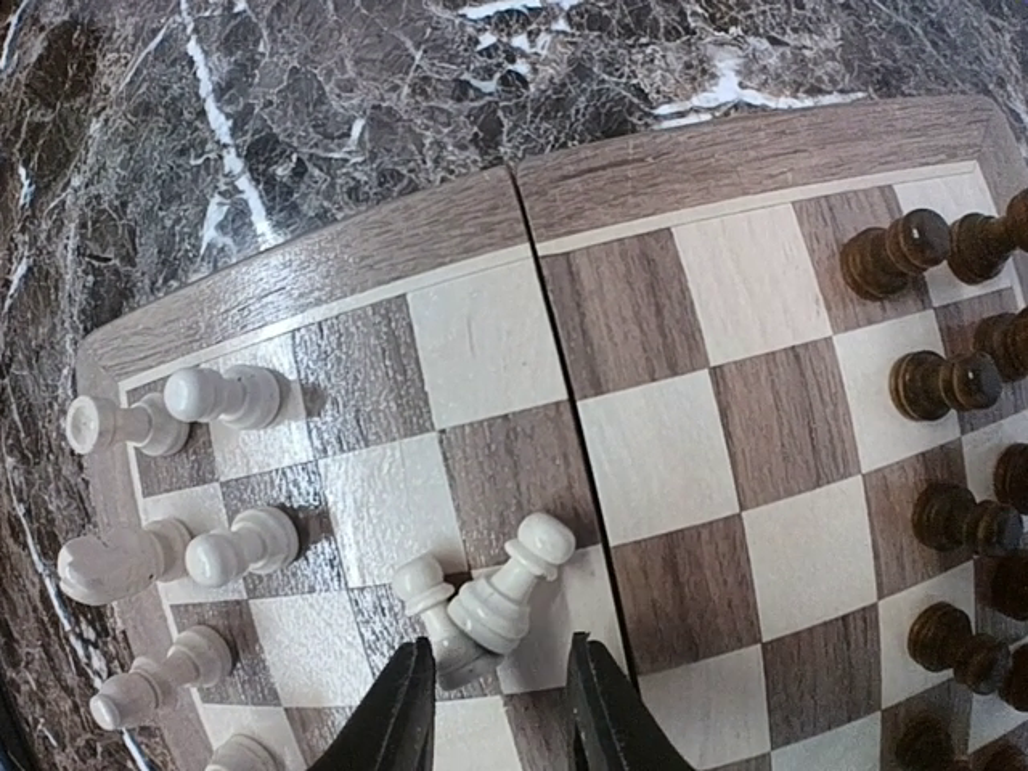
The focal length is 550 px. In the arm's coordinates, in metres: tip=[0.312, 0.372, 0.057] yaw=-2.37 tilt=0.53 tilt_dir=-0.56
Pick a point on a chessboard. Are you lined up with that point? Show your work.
Chessboard: at (612, 336)
Where the gripper would land: (503, 659)
Gap right in the picture ≈ 0.021 m
Gap up in the picture ≈ 0.063 m
Picture right, in the arm's axes = (cos(yaw), sin(yaw)) = (cos(-2.37), sin(-2.37)) = (-0.717, -0.697)
Picture up, in the arm's axes = (-sin(yaw), cos(yaw)) = (0.697, -0.717)
Move = gap right × picture right + gap up × picture up = 0.021 × (-0.717, -0.697) + 0.063 × (0.697, -0.717) = (0.029, -0.060) m
Target = tip + move = (0.312, 0.372) + (0.029, -0.060) = (0.341, 0.312) m
Distance to move = √(0.029² + (-0.060)²) = 0.067 m
Lined up (within 0.02 m)? 0.067 ≥ 0.02, so no
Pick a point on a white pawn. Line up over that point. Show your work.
White pawn: at (490, 606)
Where the gripper would land: (503, 659)
Gap right in the picture ≈ -0.002 m
Gap up in the picture ≈ 0.012 m
Picture right, in the arm's axes = (cos(yaw), sin(yaw)) = (cos(-2.37), sin(-2.37)) = (-0.717, -0.697)
Picture up, in the arm's axes = (-sin(yaw), cos(yaw)) = (0.697, -0.717)
Move = gap right × picture right + gap up × picture up = -0.002 × (-0.717, -0.697) + 0.012 × (0.697, -0.717) = (0.010, -0.007) m
Target = tip + move = (0.312, 0.372) + (0.010, -0.007) = (0.322, 0.365) m
Distance to move = √(0.010² + (-0.007)²) = 0.012 m
Lined up to begin with (within 0.02 m)? 0.012 < 0.02, so yes
